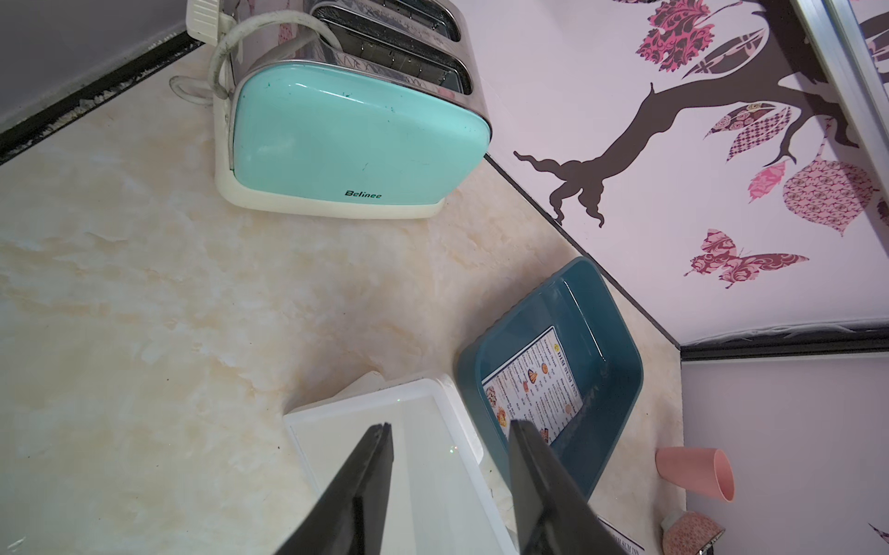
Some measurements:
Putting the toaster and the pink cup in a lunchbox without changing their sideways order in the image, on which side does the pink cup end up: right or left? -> right
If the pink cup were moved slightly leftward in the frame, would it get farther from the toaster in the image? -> no
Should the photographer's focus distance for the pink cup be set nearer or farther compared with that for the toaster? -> farther
